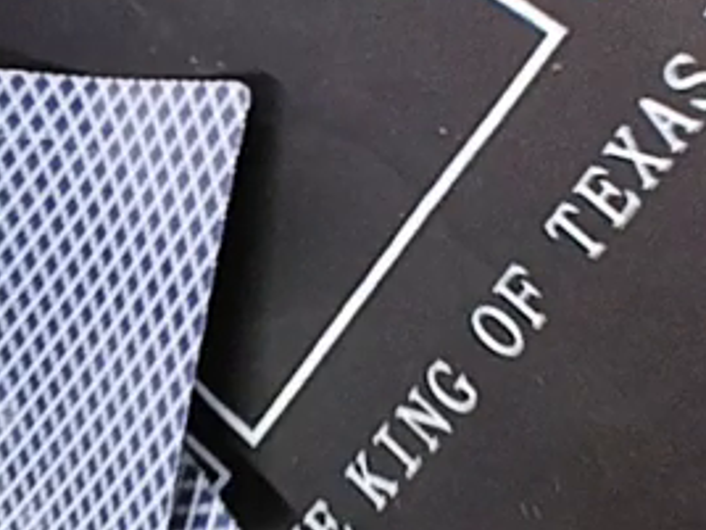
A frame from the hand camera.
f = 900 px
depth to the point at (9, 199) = 13.1 cm.
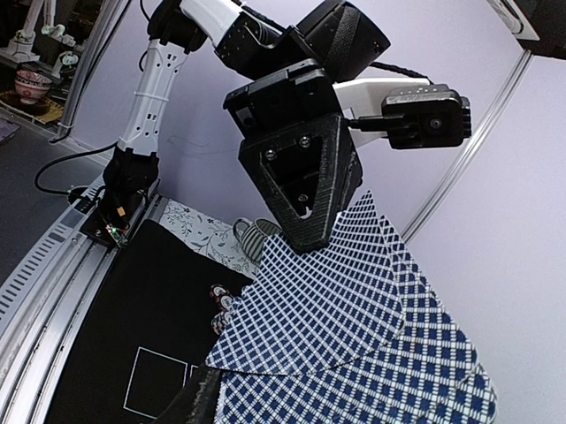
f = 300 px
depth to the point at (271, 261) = 13.3 cm.
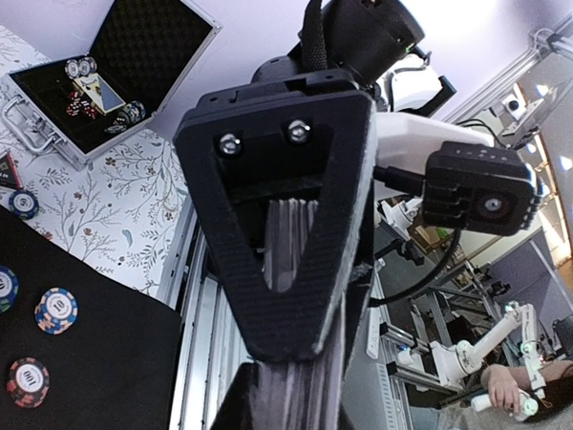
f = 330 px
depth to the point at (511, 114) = 57.8 cm.
